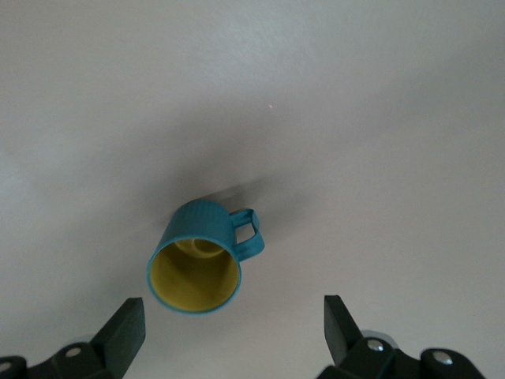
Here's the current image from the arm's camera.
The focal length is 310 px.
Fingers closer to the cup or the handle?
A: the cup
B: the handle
B
